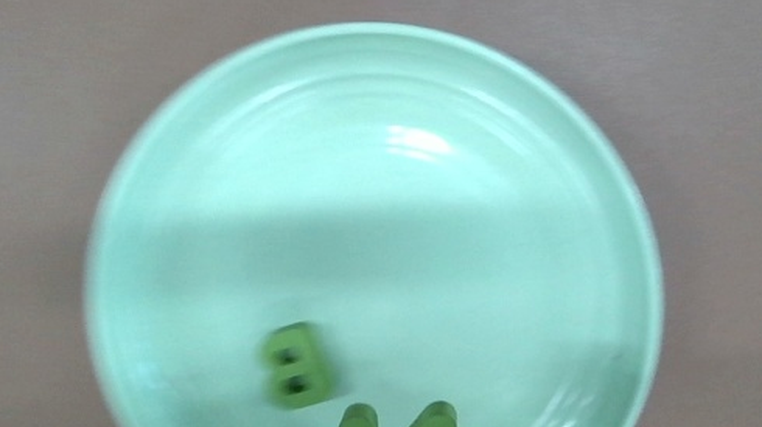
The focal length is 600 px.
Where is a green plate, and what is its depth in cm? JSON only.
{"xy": [384, 183], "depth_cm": 22.0}
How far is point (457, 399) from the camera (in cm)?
23.1
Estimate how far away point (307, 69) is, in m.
0.205
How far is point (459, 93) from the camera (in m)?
0.210
